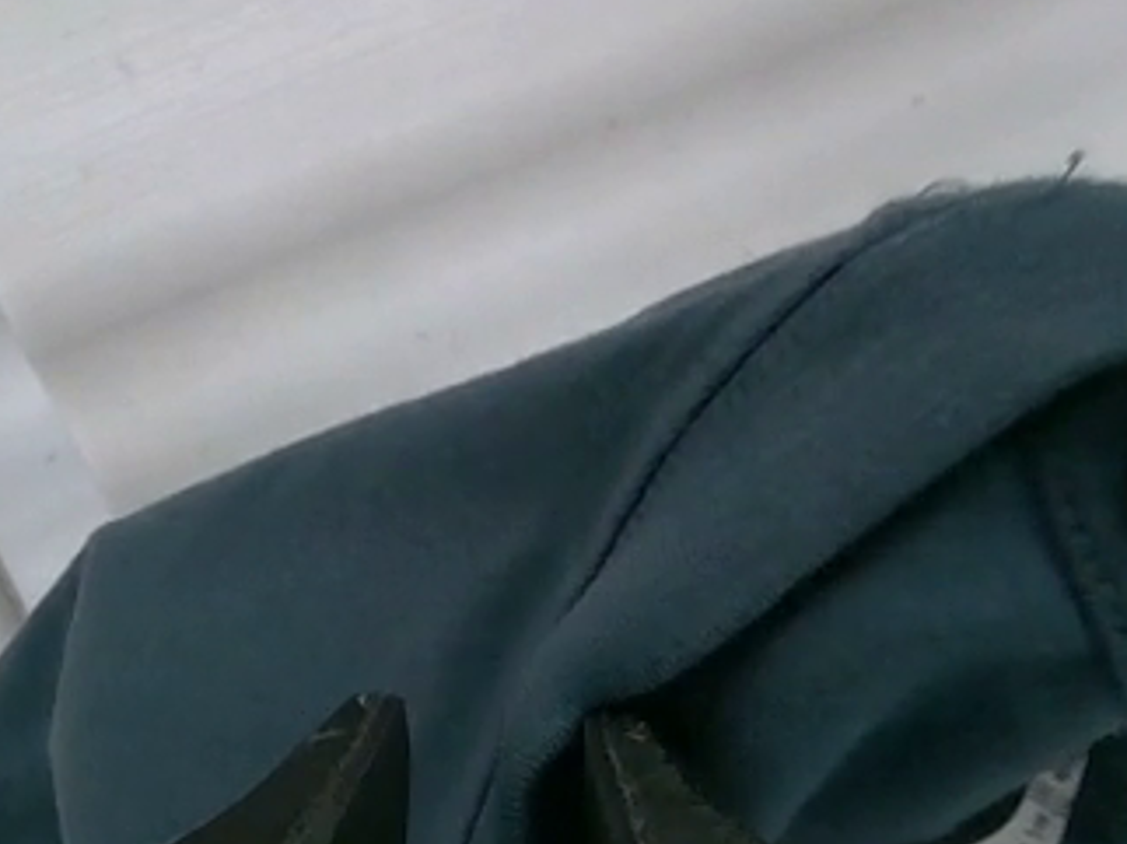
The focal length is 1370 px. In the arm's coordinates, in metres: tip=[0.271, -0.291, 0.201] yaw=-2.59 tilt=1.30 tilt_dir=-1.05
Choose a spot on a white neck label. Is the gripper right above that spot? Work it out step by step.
White neck label: pixel (1030, 835)
Where the gripper would land: (484, 722)
Offset right in the picture: about 0.050 m
Offset up in the picture: about -0.016 m
Picture right, in the arm's axes = (cos(yaw), sin(yaw)) = (cos(-2.59), sin(-2.59)) = (-0.852, -0.524)
Picture up, in the arm's axes = (-sin(yaw), cos(yaw)) = (0.524, -0.852)
Move = offset right * picture right + offset up * picture up = 0.050 * (-0.852, -0.524) + (-0.016) * (0.524, -0.852) = (-0.051, -0.013) m
Target = tip + move = (0.271, -0.291) + (-0.051, -0.013) = (0.220, -0.304) m
Length of the move = sqrt((-0.051)^2 + (-0.013)^2) = 0.053 m
Lined up (within 0.02 m)? 0.053 >= 0.02, so no
